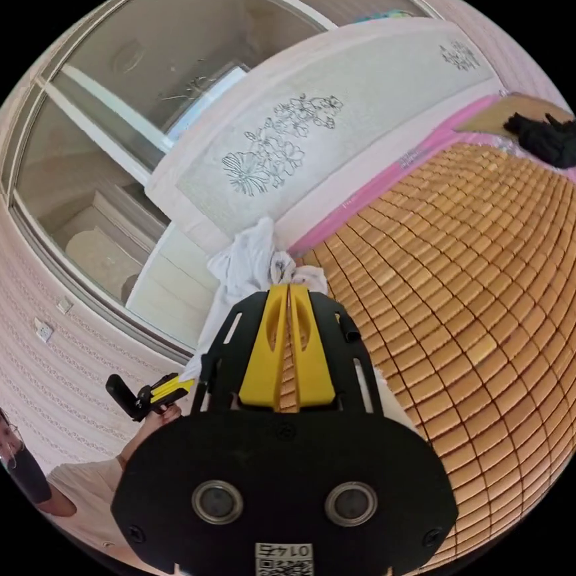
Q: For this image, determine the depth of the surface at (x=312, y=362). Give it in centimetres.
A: The camera is 7.0 centimetres from the surface at (x=312, y=362).
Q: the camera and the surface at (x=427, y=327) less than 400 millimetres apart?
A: yes
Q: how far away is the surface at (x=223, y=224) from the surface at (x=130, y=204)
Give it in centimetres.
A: Around 208.6 centimetres.
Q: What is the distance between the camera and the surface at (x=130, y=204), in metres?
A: The surface at (x=130, y=204) sits about 1.597 metres away.
